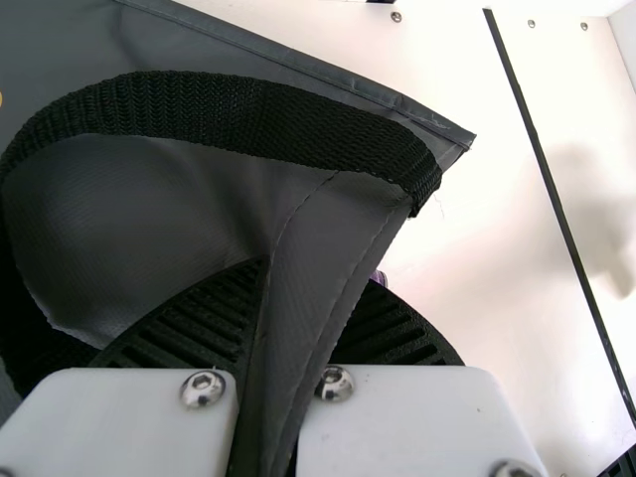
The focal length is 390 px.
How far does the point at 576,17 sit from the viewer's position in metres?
0.625

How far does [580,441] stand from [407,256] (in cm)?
31.0

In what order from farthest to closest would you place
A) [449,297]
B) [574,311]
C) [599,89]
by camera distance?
[599,89]
[574,311]
[449,297]

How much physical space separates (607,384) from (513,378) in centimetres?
16.6

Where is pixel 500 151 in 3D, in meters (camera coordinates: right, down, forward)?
(0.231, -0.102, 0.488)

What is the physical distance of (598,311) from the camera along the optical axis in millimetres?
507

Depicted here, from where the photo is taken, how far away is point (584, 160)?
0.558 metres

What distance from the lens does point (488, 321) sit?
427 millimetres

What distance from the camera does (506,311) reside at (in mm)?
440

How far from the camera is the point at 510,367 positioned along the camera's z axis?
0.427m

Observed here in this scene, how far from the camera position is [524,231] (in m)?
0.478

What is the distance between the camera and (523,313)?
0.450 metres

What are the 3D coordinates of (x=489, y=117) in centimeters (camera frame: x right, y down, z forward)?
(21.9, -14.6, 49.3)

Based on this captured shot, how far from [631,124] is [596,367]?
409 mm

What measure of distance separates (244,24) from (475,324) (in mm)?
391

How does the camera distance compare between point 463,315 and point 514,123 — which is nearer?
point 463,315

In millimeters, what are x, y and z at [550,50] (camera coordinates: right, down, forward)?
(348, -273, 575)

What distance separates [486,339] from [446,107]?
27.2cm

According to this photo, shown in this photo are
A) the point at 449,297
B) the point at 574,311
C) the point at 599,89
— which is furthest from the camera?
the point at 599,89

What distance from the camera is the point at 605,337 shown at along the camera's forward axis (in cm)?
50.3

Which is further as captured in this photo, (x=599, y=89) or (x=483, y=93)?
(x=599, y=89)

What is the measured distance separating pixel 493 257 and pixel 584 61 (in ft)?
1.333

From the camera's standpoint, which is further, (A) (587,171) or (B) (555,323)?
(A) (587,171)
